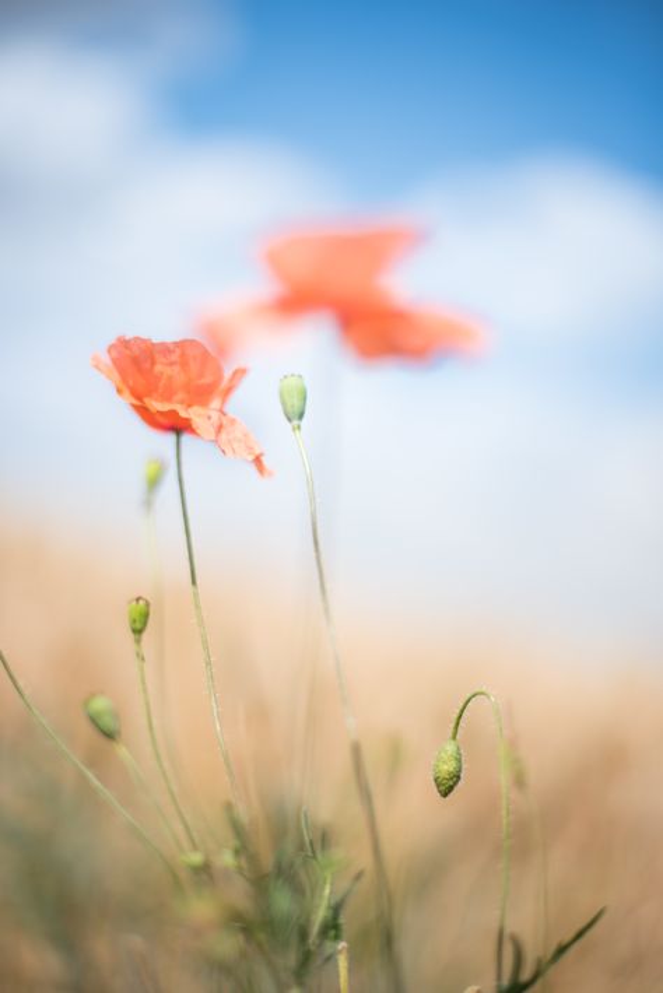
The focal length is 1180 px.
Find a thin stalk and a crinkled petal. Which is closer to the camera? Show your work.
Thin stalk: pixel (203, 635), depth ≈ 36.0 cm
Crinkled petal: pixel (167, 369), depth ≈ 40.3 cm
Comparison: 36.0 < 40.3
Answer: thin stalk
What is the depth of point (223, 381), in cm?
40.9
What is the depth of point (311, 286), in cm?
56.4
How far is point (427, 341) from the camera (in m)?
0.584
